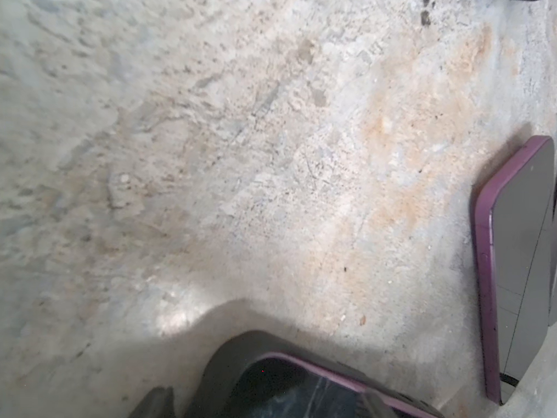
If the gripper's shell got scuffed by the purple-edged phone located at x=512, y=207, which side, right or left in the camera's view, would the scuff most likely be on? right
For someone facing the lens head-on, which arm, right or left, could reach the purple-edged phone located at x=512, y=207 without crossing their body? left
